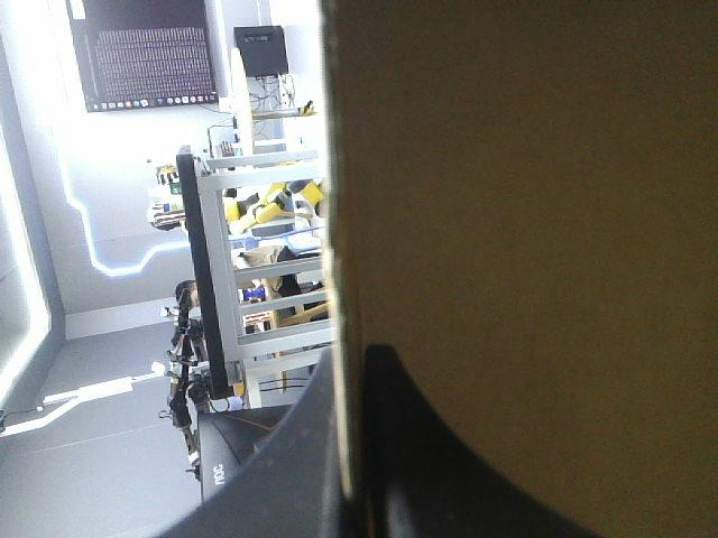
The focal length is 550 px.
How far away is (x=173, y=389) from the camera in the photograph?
2783mm

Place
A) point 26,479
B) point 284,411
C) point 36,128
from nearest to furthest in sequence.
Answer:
point 284,411
point 26,479
point 36,128

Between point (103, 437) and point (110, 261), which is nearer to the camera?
point (103, 437)

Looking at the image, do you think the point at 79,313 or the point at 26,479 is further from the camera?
the point at 79,313

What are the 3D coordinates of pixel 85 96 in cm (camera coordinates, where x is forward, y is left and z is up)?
(481.3, 230.7, 124.5)

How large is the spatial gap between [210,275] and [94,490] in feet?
8.326

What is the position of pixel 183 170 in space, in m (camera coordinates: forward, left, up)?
(1.959, 0.601, 0.249)

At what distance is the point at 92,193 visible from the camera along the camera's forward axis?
505.4cm

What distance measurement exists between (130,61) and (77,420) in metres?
3.008

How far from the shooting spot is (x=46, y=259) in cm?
507.9

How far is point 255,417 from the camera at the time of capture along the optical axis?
8.149 feet

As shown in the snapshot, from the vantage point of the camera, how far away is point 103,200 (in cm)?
509.5

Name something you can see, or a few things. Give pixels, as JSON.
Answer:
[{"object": "wall", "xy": [527, 223]}]

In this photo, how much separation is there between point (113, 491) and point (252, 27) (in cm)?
374.4

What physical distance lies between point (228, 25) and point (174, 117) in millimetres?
958

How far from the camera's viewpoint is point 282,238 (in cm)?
521.2

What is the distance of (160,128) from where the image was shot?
16.641ft

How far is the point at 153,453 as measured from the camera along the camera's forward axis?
4.065m
